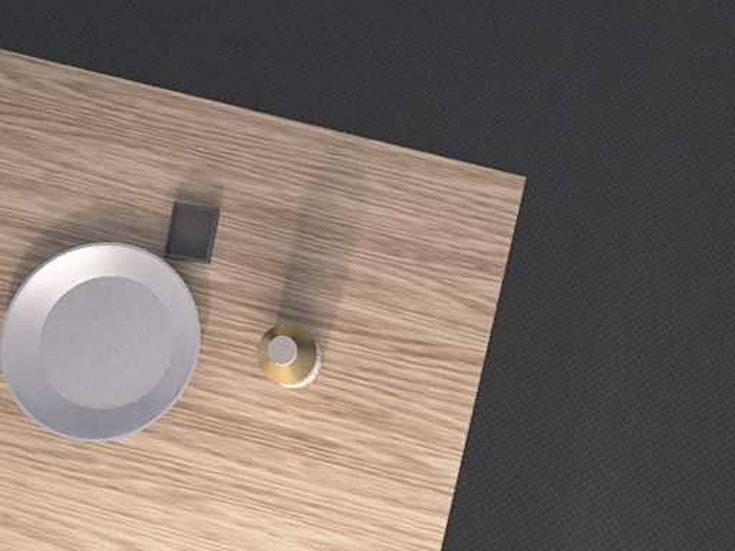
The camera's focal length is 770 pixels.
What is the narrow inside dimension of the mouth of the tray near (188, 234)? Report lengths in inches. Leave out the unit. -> 2
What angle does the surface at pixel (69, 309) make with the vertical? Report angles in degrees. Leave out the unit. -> 90
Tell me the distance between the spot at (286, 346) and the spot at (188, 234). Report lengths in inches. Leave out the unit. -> 10
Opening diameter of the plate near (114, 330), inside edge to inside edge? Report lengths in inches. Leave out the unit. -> 9
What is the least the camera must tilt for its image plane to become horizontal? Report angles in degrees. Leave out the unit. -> 11
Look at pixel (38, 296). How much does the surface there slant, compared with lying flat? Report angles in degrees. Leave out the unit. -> 32
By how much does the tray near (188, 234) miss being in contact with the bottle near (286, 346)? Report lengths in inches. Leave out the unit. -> 5
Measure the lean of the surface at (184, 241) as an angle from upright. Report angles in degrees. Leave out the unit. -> 90
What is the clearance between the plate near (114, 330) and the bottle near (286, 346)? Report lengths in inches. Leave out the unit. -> 3
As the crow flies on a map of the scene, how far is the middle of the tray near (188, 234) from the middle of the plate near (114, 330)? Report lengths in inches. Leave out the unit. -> 7
